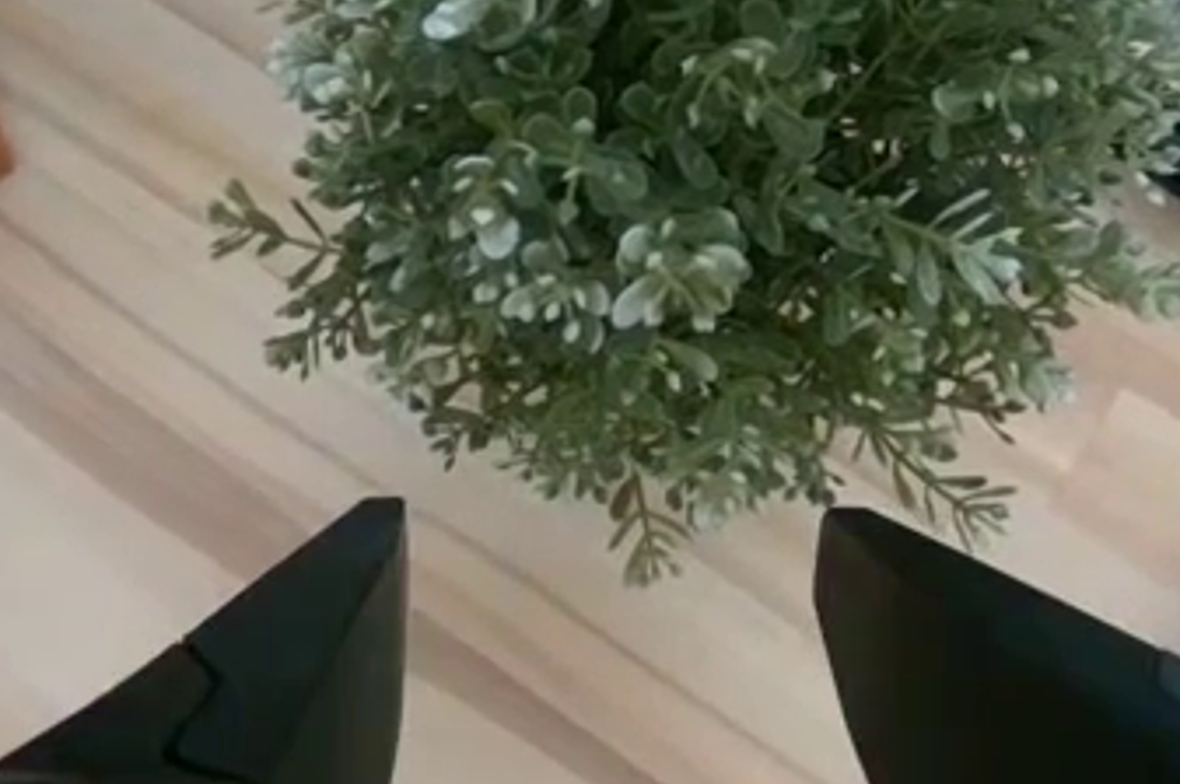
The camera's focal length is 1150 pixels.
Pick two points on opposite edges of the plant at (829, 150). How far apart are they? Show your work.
Actual size ≈ 15.7 cm
Edge pixels: (306, 150), (1167, 150)
Size in pixels = 1167 - 306 = 861 px
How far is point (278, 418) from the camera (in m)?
0.376
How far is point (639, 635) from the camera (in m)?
0.358
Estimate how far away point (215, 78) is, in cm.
39.7
